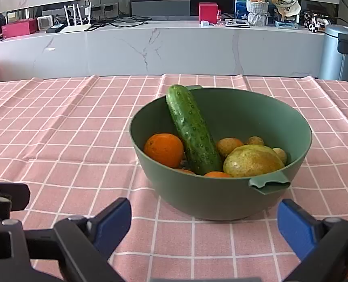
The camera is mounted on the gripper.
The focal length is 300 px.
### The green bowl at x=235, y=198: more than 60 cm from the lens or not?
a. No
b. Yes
a

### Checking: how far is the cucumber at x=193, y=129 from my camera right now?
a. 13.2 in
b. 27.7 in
a

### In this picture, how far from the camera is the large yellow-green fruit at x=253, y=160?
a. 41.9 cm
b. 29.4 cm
b

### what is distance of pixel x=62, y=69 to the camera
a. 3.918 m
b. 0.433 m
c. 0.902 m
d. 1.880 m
d

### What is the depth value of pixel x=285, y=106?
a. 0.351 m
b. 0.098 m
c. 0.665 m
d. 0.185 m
a

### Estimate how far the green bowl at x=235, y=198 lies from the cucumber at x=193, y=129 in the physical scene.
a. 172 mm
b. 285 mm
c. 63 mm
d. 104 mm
d

